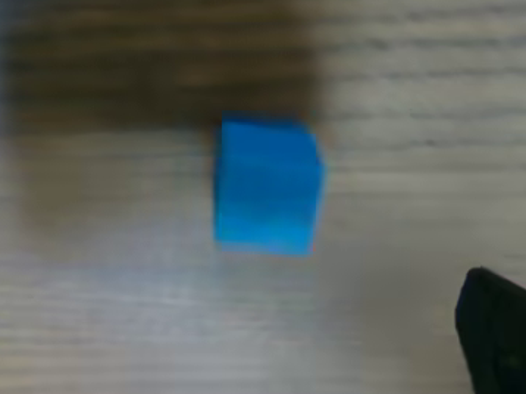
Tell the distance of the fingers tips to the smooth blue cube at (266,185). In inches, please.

It measures 1.3 in.

